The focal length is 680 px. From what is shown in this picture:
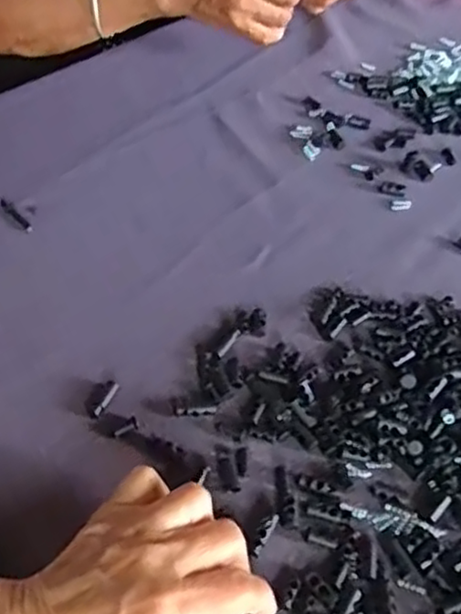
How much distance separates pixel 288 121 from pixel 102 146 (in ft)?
0.54

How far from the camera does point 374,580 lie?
0.36 m

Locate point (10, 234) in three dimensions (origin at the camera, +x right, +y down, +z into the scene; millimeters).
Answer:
(-159, -52, 473)

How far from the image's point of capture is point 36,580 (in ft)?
0.99

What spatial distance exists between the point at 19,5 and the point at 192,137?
7.94 inches

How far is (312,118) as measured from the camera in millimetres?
597

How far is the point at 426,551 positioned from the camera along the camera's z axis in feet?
1.22

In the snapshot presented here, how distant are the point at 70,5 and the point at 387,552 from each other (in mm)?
505

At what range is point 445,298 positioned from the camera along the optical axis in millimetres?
485

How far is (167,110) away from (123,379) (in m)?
0.27

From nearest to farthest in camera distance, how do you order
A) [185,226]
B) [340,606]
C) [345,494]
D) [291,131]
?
[340,606] < [345,494] < [185,226] < [291,131]

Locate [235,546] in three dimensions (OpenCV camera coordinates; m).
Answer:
(0.001, 0.109, 0.316)

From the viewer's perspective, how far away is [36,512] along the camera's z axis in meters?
0.37

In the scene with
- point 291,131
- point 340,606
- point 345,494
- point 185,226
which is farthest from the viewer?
point 291,131

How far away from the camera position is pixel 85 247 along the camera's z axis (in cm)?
48.1

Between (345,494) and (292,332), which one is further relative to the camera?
(292,332)

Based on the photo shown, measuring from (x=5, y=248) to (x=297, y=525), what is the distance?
0.876 feet

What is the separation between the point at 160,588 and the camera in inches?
11.03

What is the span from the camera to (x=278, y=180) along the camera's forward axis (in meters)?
0.55

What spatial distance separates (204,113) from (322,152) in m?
0.11

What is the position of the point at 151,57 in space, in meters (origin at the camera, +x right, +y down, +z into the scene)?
(-0.076, -0.233, 0.629)

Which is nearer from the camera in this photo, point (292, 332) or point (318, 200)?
point (292, 332)

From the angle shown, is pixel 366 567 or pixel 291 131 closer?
pixel 366 567
